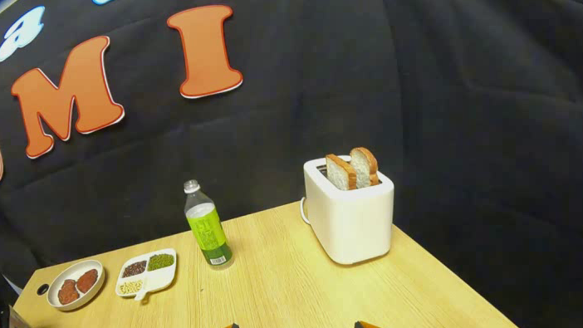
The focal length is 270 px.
> i need the depth for pixel (462, 212)
Reply in plain English.
It's roughly 66.7 cm from the lens.
> Find a divided dish and give the pixel. If it isn't there, say can't see it.
(147, 273)
> Estimate how far from the lens the round plate is. Reply in plain English. If it isn't there, say can't see it.
The depth is 44.0 cm.
> Depth reading at the green-label bottle? Reply in plain English. If it isn't there, say can't see it.
That's 48.0 cm.
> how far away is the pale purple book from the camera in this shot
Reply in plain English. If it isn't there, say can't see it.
can't see it
> Find the toaster and give the pixel. If it isn't there, say can't see it.
(347, 213)
> What's the 3D distance pixel (492, 263) to pixel (360, 197)? Reply in plain English.
Close to 56.5 cm.
